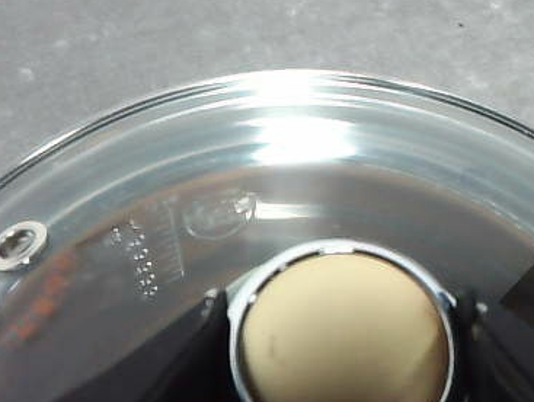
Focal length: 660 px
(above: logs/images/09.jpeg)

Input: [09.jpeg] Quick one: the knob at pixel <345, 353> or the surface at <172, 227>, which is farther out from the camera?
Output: The surface at <172, 227>
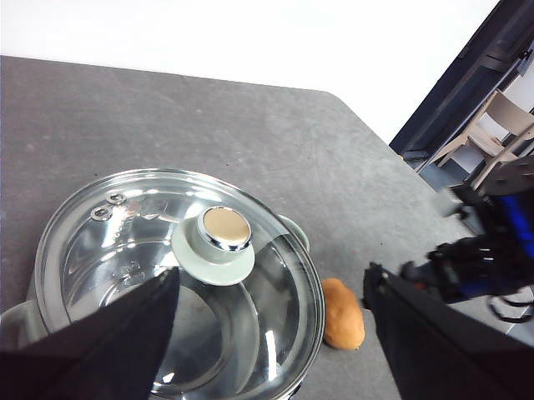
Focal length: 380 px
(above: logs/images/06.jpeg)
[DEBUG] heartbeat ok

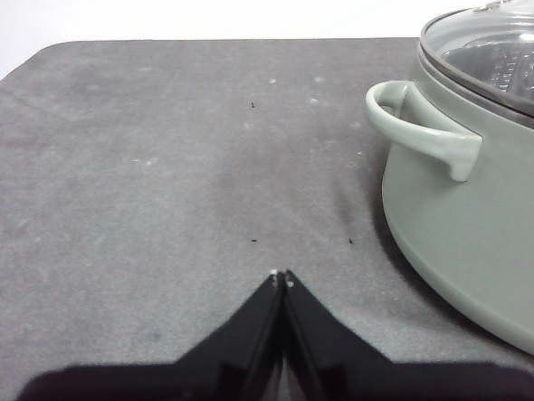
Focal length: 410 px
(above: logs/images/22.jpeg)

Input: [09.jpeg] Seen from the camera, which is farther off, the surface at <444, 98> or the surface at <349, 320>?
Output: The surface at <444, 98>
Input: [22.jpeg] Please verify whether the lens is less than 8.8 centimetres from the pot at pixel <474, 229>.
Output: Nope
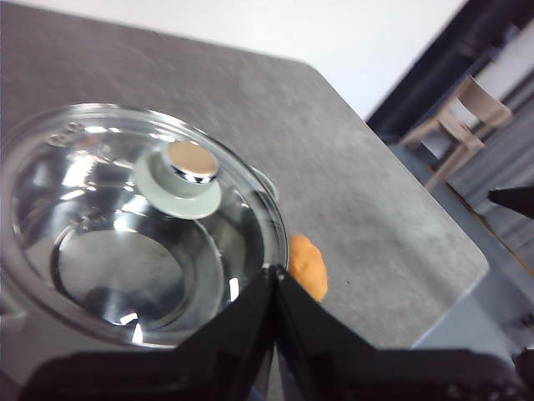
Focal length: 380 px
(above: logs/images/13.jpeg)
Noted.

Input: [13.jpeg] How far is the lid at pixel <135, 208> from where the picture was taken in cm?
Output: Around 41.2 centimetres
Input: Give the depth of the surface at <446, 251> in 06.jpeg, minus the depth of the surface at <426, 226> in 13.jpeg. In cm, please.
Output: -44.0 centimetres
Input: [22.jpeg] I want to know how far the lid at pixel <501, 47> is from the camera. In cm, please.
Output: Around 30.0 centimetres
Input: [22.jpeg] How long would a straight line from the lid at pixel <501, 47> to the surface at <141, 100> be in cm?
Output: Around 39.2 centimetres
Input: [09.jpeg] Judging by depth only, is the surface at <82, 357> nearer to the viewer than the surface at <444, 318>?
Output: Nope
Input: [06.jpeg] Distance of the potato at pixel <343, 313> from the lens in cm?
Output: Around 47.9 centimetres
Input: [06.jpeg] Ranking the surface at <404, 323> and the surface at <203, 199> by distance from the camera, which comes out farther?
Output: The surface at <203, 199>
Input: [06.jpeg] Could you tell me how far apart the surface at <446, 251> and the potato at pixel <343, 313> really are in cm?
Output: Around 14.8 centimetres
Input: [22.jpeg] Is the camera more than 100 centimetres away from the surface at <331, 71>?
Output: Nope
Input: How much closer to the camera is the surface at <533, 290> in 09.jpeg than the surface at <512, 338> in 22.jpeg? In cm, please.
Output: 3.8 centimetres
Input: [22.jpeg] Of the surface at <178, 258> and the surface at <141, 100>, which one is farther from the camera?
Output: The surface at <141, 100>
